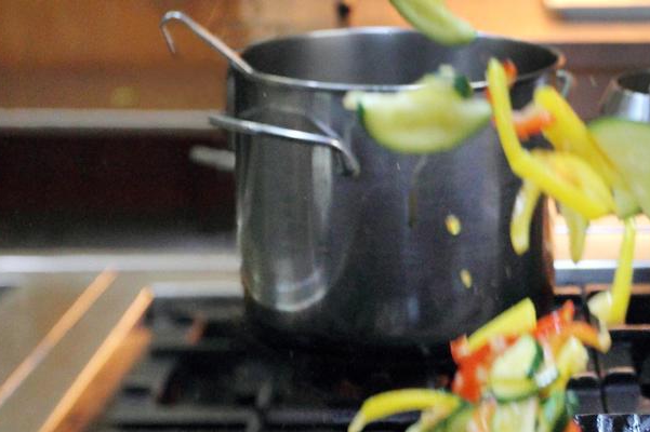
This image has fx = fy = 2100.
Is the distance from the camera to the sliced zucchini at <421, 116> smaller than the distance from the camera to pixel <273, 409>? Yes.
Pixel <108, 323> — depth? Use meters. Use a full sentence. Pixel <108, 323> has a depth from the camera of 1.63 meters.
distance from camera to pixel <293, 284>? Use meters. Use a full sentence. The image puts pixel <293, 284> at a depth of 1.49 meters.
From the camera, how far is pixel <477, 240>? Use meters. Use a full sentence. The depth of pixel <477, 240> is 1.46 meters.
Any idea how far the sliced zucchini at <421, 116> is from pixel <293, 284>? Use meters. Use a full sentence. The straight-line distance between the sliced zucchini at <421, 116> and pixel <293, 284> is 0.35 meters.
